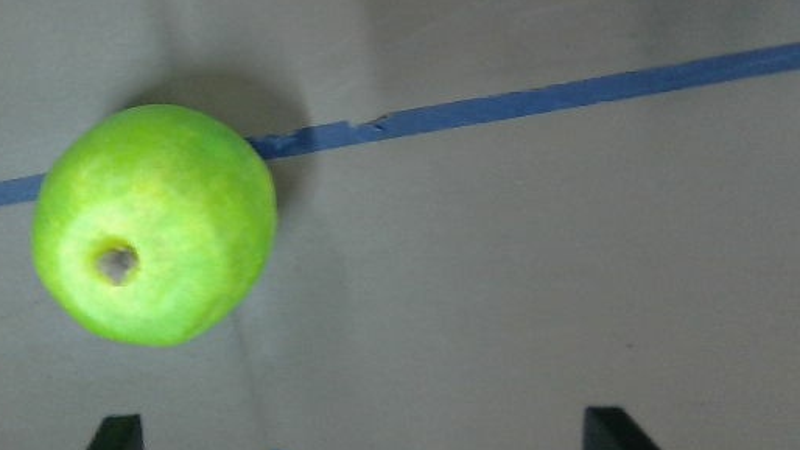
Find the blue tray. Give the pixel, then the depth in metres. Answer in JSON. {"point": null, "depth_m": null}
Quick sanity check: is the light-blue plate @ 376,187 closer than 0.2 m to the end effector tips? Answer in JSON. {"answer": null}
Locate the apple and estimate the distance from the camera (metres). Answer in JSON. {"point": [154, 225], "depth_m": 0.20}
